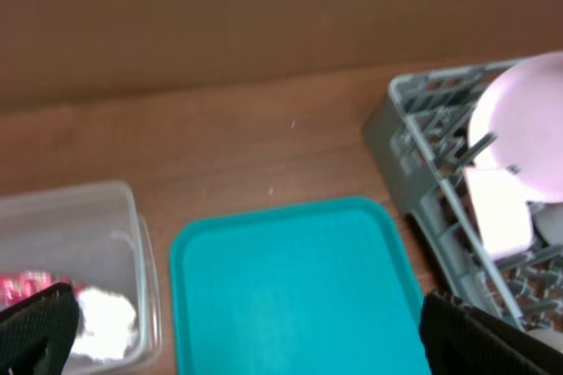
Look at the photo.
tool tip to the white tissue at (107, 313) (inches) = 14
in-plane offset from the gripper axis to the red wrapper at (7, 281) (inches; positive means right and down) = -11, 9
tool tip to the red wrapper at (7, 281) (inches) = 17
